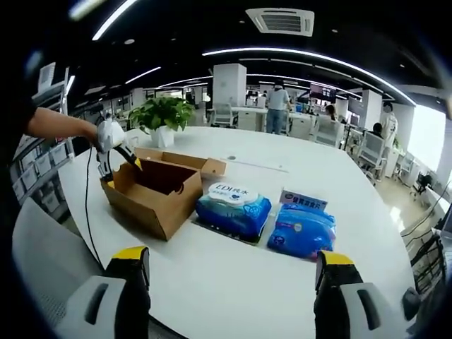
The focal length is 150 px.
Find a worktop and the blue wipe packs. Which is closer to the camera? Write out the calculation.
Worktop: at (296, 183), depth ≈ 46.8 cm
Blue wipe packs: at (233, 206), depth ≈ 28.0 cm
Compare the depths: 28.0 < 46.8
Closer to the camera: blue wipe packs
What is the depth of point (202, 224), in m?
0.32
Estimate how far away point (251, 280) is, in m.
0.21
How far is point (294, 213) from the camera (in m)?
0.26
